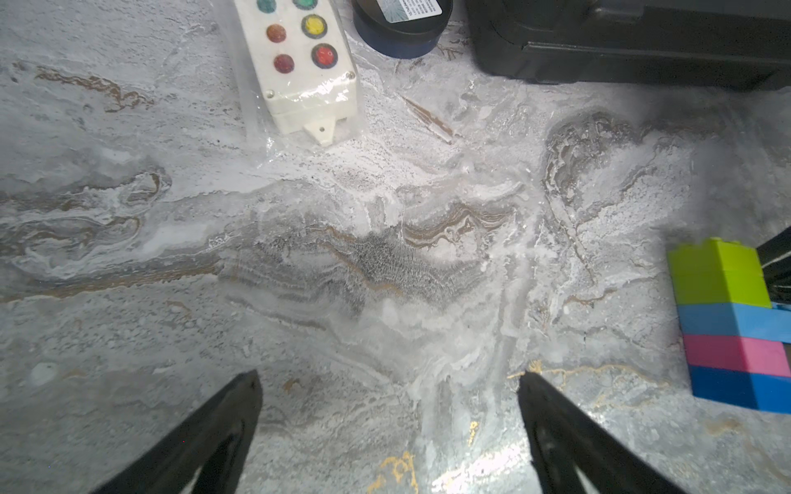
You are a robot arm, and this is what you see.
fingertips → the blue brick at pixel column 715, row 320 (cm): 22.8
distance from fingertips to the pink brick at pixel column 718, row 348 (cm): 22.6
